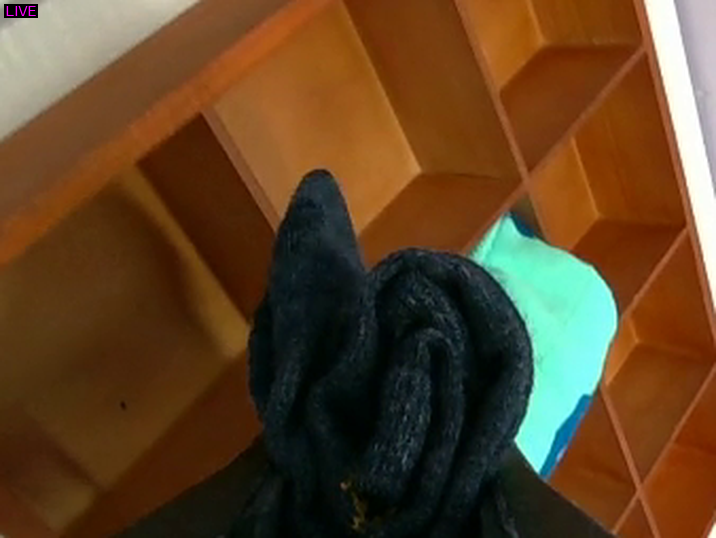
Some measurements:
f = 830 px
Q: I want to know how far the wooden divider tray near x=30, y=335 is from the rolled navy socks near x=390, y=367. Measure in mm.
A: Around 128mm.
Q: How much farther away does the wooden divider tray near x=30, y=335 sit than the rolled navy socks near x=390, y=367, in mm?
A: The wooden divider tray near x=30, y=335 is farther by 96mm.
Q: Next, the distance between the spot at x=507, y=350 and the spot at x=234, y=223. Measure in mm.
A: Best guess: 111mm.
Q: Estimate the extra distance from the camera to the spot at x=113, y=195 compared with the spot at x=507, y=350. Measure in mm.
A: About 101mm further away.
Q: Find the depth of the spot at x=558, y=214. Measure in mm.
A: Looks like 343mm.
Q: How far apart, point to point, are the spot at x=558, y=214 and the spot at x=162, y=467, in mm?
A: 193mm
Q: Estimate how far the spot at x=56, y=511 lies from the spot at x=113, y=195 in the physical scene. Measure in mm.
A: Estimated: 83mm.
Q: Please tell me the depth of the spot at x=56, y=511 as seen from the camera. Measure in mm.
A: That's 219mm.
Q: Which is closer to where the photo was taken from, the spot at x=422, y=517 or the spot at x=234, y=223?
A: The spot at x=422, y=517 is closest.
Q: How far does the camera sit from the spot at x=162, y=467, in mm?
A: I'd estimate 231mm.
